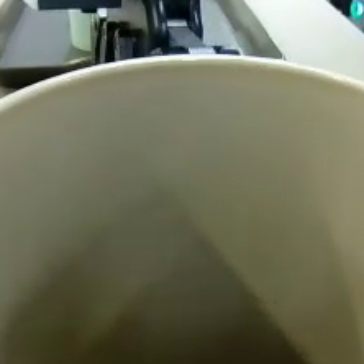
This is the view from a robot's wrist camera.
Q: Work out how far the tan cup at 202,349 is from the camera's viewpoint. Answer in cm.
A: Close to 14.6 cm.
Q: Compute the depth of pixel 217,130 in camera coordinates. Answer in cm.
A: The depth is 12.0 cm.
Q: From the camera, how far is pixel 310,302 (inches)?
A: Depth: 5.0 in.
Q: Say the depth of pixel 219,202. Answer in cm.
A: The camera is 12.7 cm from pixel 219,202.
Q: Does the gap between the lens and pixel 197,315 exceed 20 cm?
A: No
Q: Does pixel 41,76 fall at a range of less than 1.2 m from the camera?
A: Yes
